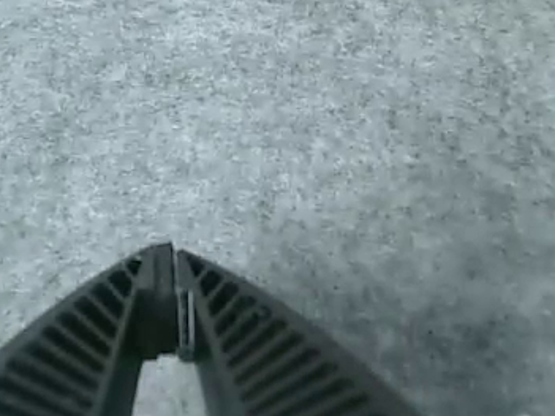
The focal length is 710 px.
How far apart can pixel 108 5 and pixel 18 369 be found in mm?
162

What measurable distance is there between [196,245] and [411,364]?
61 millimetres

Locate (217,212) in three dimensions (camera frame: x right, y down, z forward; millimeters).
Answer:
(-17, 1, 197)

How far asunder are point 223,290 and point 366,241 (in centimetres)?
8.7

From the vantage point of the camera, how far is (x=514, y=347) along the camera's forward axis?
0.597 feet

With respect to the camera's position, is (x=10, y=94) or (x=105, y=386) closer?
(x=105, y=386)

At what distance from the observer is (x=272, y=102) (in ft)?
0.698

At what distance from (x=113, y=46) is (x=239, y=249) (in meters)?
0.081

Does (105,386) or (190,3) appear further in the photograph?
(190,3)

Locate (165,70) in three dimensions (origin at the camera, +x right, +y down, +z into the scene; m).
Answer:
(-0.035, -0.043, 0.218)

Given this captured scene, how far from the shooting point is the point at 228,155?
204mm

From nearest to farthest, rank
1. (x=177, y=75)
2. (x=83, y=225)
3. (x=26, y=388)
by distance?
(x=26, y=388) → (x=83, y=225) → (x=177, y=75)

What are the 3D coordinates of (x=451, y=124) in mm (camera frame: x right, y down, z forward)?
(50, -24, 210)

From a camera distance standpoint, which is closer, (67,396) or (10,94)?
(67,396)

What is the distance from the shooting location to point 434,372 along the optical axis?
0.179m

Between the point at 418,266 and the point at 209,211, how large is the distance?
0.187 feet

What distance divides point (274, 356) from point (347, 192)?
107 mm

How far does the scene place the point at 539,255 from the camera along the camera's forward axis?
0.630 feet

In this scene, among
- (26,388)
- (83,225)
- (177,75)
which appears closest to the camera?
(26,388)

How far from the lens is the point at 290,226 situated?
0.195 m

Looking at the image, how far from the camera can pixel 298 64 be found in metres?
0.219

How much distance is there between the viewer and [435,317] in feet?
0.606

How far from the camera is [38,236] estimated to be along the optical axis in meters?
0.193
